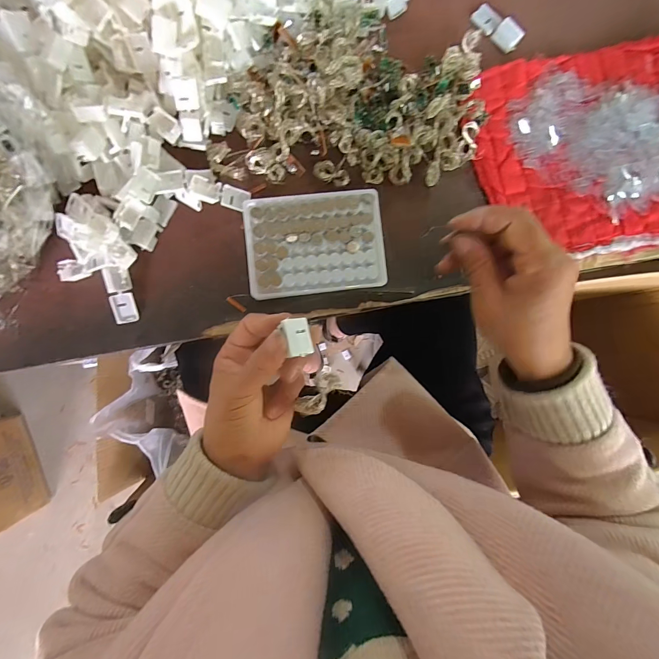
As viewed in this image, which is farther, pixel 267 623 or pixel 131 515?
pixel 131 515

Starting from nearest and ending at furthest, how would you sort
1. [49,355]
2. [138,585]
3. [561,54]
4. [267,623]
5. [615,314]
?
[267,623] < [138,585] < [49,355] < [561,54] < [615,314]

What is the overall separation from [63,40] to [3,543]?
4.403 ft

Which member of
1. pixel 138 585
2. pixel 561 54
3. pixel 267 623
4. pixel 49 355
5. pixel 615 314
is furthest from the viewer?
pixel 615 314

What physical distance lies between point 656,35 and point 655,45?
0.44 inches

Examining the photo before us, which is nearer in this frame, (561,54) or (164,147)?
(164,147)

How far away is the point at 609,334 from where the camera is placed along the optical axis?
85.2 centimetres

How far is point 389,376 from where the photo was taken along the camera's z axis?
422mm

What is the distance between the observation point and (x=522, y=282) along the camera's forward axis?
23.8 cm

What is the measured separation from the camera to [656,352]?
29.53 inches

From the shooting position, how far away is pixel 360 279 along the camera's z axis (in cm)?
33.6

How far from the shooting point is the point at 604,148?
1.183ft

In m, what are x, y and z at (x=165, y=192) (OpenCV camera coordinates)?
(-0.156, -0.130, 0.324)

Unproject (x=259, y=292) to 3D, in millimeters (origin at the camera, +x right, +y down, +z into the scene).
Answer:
(-67, -35, 327)

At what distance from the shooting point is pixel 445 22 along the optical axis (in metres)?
0.369

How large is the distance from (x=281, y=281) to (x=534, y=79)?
1.109 ft

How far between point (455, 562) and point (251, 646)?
11.0cm

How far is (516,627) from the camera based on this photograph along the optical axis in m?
0.151

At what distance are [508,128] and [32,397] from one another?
1261 millimetres

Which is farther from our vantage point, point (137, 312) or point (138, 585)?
point (137, 312)

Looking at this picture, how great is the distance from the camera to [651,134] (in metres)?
0.362

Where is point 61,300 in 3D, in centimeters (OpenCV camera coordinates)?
(-26.1, -2.9, 33.0)

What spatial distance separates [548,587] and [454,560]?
0.057 meters
